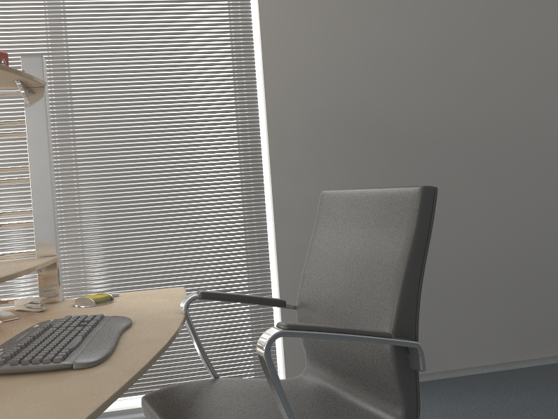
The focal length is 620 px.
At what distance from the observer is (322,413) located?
1.55 meters

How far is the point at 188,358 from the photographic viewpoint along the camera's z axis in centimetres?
311

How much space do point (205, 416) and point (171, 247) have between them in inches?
66.1

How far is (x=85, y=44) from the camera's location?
2959 millimetres

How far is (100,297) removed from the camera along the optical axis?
6.53 ft

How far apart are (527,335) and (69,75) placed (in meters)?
2.74

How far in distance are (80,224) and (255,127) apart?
990mm

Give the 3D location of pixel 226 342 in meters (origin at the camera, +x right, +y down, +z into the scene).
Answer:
(-0.27, 0.67, 3.15)

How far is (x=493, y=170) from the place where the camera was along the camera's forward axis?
3366 millimetres

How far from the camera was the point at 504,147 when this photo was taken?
338 cm

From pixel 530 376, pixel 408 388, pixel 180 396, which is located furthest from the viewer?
pixel 530 376

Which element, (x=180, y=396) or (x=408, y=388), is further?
(x=180, y=396)

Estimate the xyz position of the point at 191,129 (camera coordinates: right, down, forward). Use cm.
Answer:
(-44, -40, 308)

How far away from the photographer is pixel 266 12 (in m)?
3.08

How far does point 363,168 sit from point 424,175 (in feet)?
1.10

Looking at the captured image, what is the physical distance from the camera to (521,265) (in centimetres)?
342

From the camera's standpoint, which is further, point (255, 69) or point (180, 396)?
point (255, 69)

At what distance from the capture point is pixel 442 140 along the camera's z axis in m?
3.30

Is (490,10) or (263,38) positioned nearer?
(263,38)

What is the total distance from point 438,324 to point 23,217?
217 cm

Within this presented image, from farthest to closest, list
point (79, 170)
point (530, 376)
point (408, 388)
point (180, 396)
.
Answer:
point (530, 376) → point (79, 170) → point (180, 396) → point (408, 388)

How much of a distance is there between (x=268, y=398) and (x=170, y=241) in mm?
1580

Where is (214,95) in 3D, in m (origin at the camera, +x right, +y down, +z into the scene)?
(-0.32, -0.58, 3.10)
